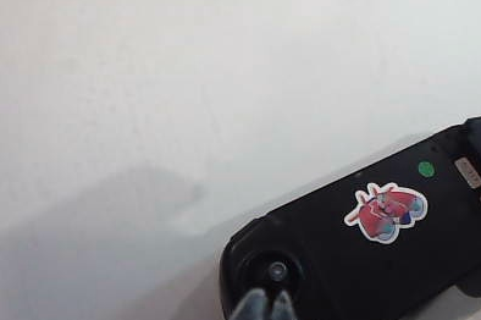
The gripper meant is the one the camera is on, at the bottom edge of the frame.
How far to go forward till I'm level with the joystick @ (277, 270)? Measure in centimeters. Roughly is fine. Format: JSON Answer: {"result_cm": 13}
